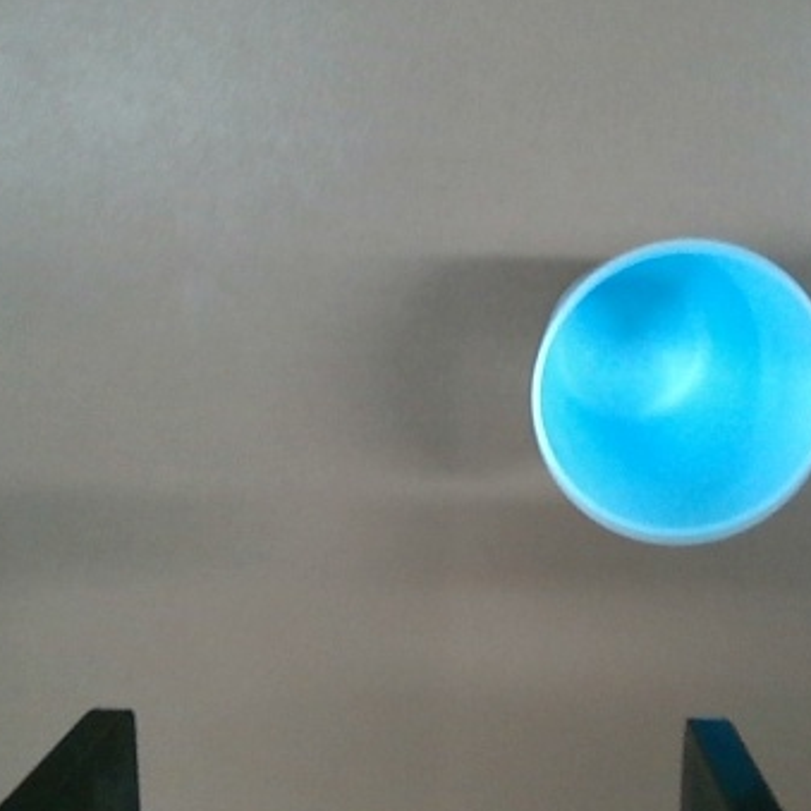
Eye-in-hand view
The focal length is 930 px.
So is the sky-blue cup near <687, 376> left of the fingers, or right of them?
Right
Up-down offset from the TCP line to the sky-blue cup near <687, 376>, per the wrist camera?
62 mm up
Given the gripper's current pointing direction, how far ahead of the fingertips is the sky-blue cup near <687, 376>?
Around 159 mm
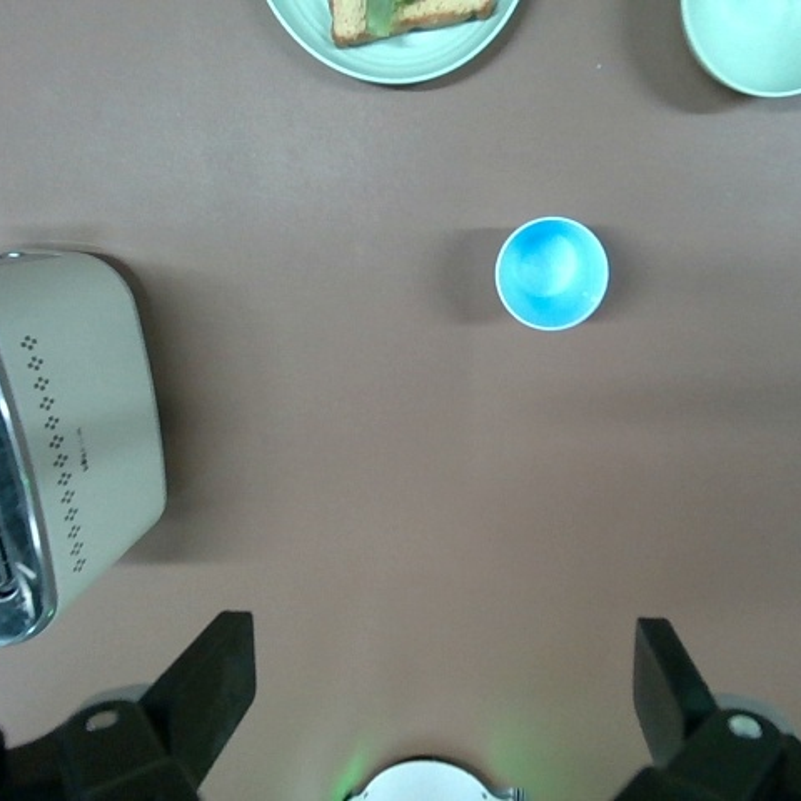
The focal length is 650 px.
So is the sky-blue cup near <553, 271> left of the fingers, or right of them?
Right
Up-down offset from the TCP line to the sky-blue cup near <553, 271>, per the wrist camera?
140 mm up
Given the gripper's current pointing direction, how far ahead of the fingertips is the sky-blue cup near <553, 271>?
Around 365 mm
